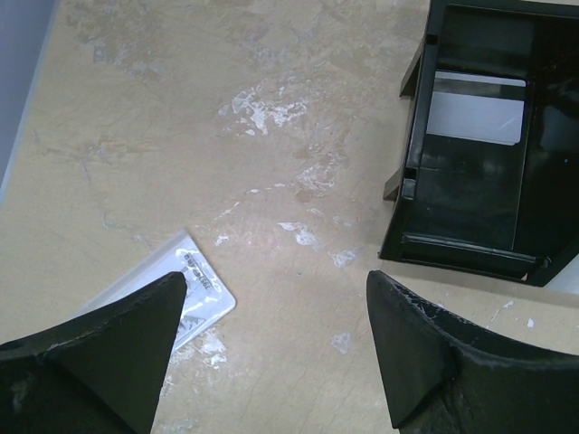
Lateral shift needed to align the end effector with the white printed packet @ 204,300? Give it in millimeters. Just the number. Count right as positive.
-68
